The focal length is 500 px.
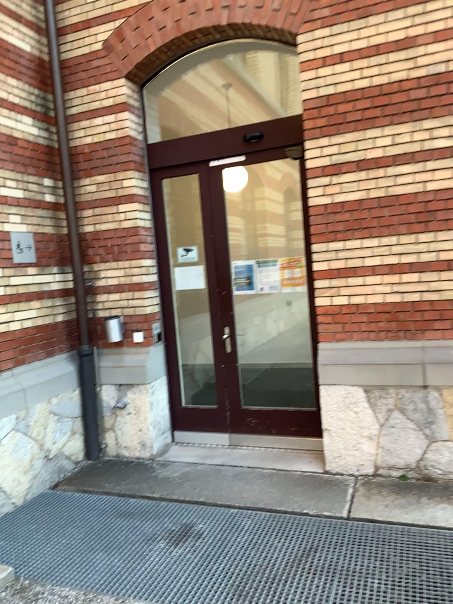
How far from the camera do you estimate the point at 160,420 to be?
466 centimetres

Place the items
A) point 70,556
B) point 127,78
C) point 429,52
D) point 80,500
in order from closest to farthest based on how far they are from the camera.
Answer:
point 70,556
point 429,52
point 80,500
point 127,78

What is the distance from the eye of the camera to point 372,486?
3555mm

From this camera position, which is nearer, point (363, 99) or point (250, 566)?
point (250, 566)

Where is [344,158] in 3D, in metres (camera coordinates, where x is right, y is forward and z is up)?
(0.89, 3.73, 1.02)

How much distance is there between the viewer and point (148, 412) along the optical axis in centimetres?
456

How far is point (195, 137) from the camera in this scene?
178 inches

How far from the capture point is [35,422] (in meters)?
4.02

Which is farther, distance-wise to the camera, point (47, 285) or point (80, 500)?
point (47, 285)

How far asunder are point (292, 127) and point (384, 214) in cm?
109

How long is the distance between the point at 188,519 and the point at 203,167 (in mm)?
2841

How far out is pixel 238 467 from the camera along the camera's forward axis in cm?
405

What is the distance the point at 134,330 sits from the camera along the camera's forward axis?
4.53 metres

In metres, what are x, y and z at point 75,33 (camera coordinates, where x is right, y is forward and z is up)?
(-1.33, 4.44, 2.33)

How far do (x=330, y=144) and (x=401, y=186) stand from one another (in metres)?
0.61

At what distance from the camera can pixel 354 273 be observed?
3773 mm

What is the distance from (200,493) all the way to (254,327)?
146 centimetres

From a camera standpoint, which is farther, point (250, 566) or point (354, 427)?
point (354, 427)

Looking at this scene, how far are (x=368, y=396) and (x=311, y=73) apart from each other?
2.46 m

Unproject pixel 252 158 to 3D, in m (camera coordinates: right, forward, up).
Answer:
(0.23, 4.27, 1.17)

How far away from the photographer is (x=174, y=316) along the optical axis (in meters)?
4.77

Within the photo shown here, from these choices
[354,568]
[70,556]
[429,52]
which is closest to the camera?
[354,568]

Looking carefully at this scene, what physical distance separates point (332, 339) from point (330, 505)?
3.89 feet
